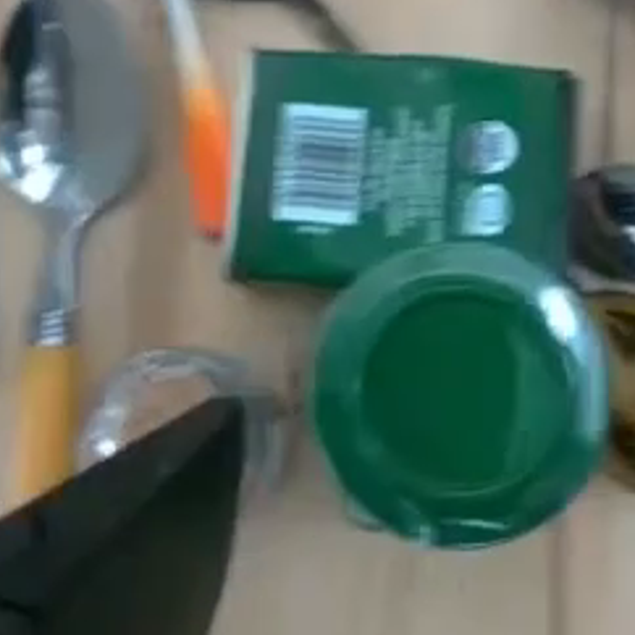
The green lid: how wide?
It's about 42 millimetres across.
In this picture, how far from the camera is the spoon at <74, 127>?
I'd say 219 millimetres.
